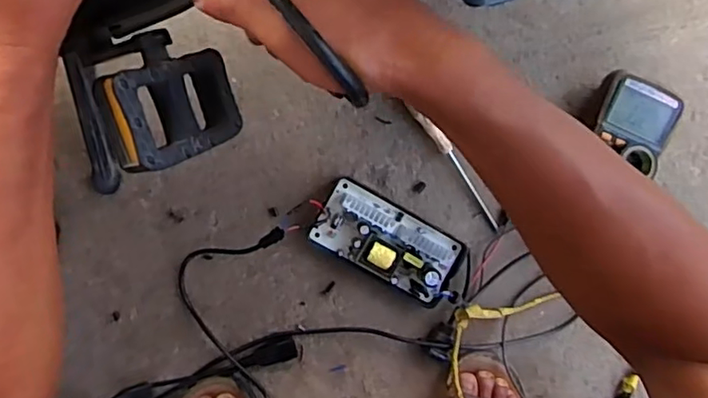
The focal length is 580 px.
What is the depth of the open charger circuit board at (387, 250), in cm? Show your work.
Edges: (317, 215), (458, 294)
Physical span ≈ 18.3 cm
Apparent span = √((458 − 317)² + (294 − 215)²) = 162 px
Distance from the camera = focal length × physical span ÷ apparent span = 580 × 18.3 ÷ 162 = 65.5 cm
